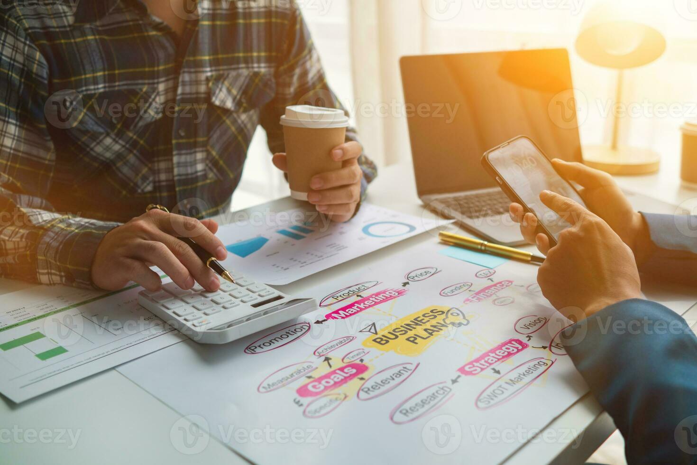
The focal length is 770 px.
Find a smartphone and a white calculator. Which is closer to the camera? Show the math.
Smartphone: pixel (530, 182), depth ≈ 95.3 cm
White calculator: pixel (224, 309), depth ≈ 80.6 cm
Comparison: 80.6 < 95.3
Closer: white calculator
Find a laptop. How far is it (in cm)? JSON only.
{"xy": [482, 124], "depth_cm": 119.4}
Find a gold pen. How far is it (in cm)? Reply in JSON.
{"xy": [489, 247], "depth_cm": 97.0}
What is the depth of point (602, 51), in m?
1.309
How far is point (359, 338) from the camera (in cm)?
77.9
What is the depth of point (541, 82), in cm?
122.3
